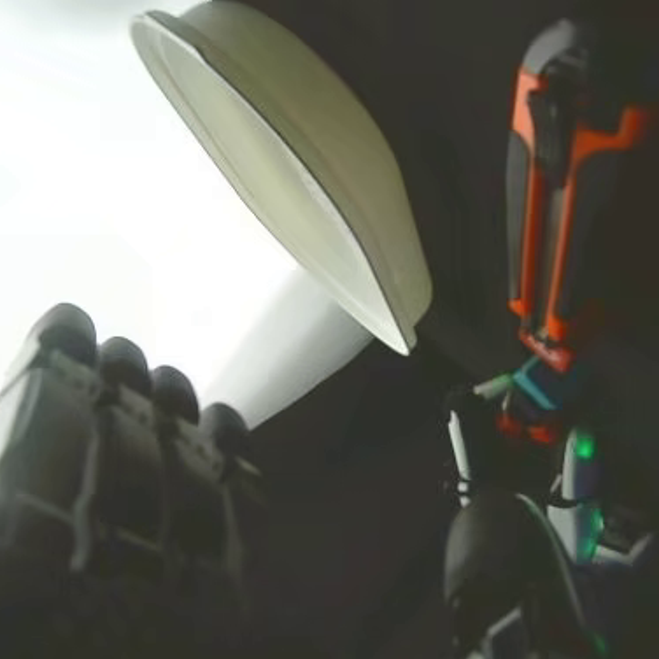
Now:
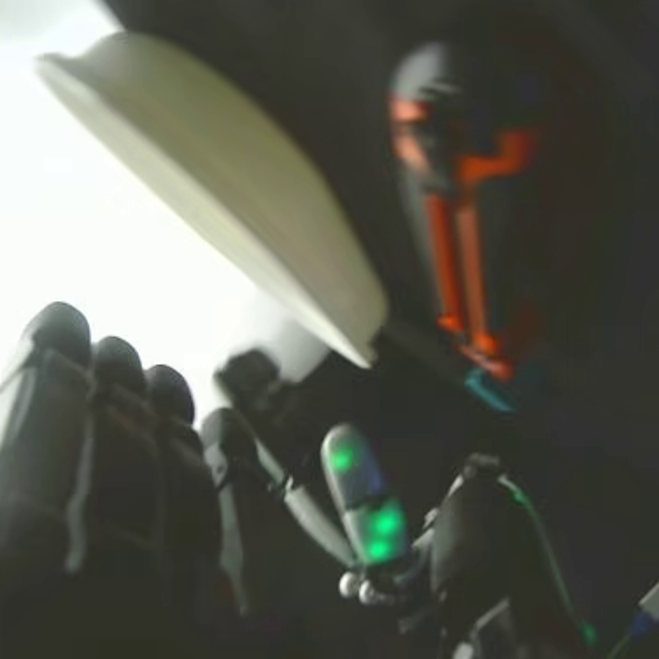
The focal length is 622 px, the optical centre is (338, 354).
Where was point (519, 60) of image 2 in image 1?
[651, 40]
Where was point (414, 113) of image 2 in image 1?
[540, 85]
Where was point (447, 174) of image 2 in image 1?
[559, 146]
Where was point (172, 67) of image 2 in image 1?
[270, 37]
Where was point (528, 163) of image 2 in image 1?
[639, 143]
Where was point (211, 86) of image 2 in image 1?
[304, 60]
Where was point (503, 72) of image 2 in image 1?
[635, 50]
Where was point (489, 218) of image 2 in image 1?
[589, 195]
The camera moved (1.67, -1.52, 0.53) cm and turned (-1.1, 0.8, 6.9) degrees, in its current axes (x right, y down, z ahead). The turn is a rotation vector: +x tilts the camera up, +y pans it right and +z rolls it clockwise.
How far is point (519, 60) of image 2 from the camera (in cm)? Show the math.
Match in image 1: (651, 40)
Lens distortion: too large to triangulate
Depth ≈ 9.6 cm
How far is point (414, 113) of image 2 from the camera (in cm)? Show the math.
Match in image 1: (540, 85)
Lens distortion: too large to triangulate
Depth ≈ 11.2 cm
